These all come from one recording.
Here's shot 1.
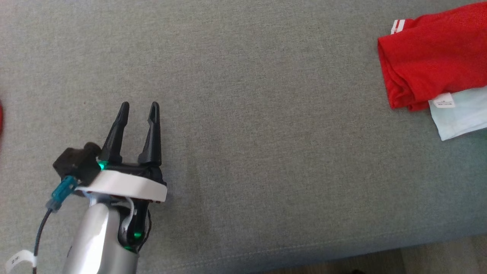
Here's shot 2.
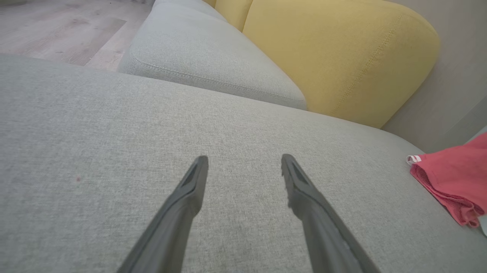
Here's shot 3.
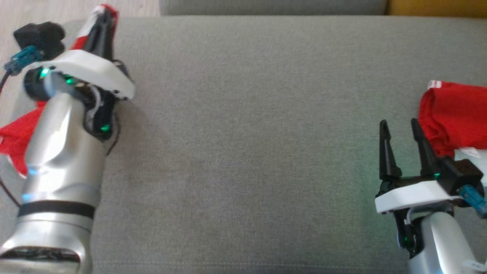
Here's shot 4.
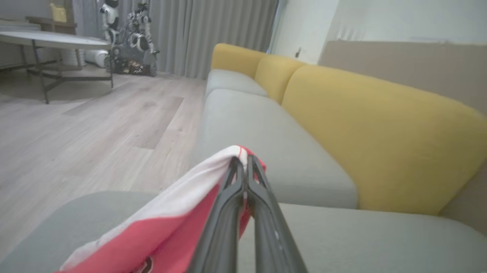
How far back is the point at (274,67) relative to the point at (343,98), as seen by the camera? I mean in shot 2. by 12.1 centimeters
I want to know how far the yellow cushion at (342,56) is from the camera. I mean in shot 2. Looks like 57.1 centimeters.
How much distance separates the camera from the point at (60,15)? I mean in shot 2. About 132.8 centimeters.
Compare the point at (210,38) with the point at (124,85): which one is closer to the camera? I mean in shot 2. Going with the point at (124,85).
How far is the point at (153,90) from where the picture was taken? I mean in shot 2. About 25.6 centimeters from the camera.
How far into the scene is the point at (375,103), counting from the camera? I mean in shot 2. About 59.6 centimeters from the camera.
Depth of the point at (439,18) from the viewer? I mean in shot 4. I'd estimate 93.5 centimeters.
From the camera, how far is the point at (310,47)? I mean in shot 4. Approximately 188.1 centimeters.
